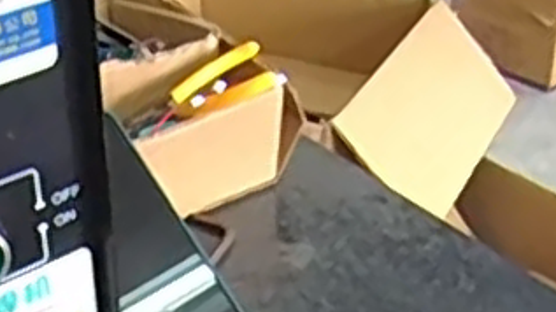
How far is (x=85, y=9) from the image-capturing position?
36.9 cm

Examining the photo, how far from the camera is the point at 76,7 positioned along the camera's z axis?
36.7 centimetres

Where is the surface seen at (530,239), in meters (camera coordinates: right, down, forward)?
(0.294, 0.097, 1.237)

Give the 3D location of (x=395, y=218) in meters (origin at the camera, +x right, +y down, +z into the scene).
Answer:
(0.072, 0.039, 0.652)

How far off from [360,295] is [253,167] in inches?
4.89

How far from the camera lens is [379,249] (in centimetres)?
62.7

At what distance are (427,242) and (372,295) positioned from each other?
61mm

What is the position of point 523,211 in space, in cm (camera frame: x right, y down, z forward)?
(28.6, 6.5, 123.6)

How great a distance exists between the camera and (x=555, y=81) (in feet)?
8.764

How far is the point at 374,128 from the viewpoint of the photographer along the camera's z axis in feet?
4.486

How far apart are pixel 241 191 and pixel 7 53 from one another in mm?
320

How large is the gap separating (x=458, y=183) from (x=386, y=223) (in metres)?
0.728

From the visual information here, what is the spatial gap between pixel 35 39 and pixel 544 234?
946mm

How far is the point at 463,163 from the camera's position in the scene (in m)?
1.358

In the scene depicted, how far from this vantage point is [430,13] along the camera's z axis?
1.325 meters

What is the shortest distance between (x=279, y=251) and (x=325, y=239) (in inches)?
1.24

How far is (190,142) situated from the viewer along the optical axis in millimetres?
642

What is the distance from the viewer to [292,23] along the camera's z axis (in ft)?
4.908
